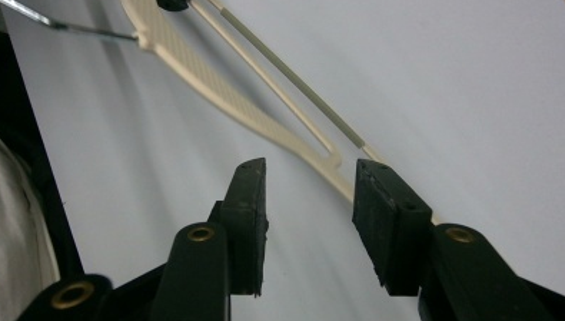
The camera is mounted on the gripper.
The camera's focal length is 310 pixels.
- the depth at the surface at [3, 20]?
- Roughly 29.9 cm.
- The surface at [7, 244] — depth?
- 24.0 cm, roughly.
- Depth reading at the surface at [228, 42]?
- I'd estimate 28.2 cm.
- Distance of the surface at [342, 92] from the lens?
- Depth: 27.3 cm.
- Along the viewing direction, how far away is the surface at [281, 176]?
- About 25.4 cm.
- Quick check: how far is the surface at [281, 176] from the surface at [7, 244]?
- Approximately 21.8 cm.
